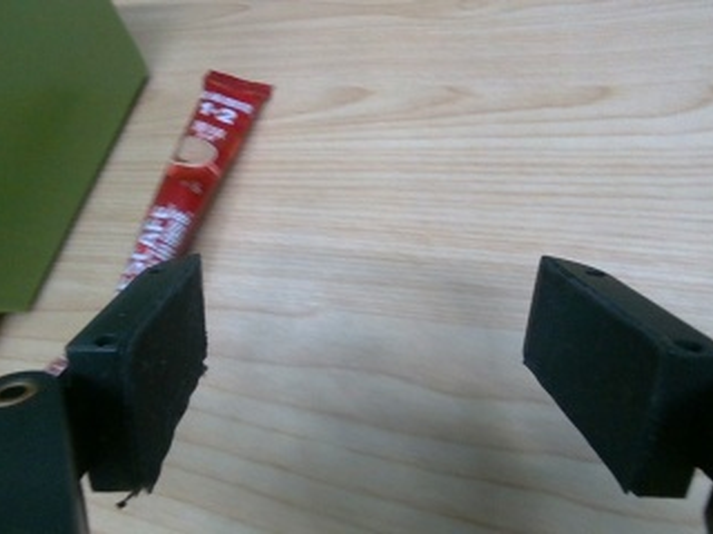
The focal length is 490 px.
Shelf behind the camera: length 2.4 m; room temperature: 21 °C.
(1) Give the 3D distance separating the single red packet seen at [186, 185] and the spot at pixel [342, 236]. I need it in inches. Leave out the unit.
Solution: 2.1
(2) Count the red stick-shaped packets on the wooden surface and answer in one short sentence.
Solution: There is one red stick-shaped packet.
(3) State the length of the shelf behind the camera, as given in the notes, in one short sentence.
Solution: The shelf behind the camera is 2.4 m long.
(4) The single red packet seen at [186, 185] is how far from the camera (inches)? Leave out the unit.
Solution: 6.0
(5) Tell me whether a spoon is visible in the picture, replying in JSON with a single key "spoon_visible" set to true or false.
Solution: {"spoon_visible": false}
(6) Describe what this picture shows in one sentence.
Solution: A slim red packet with white lettering lies on a light wood-grain surface near a green object, with dark gripper jaws at the left and right.
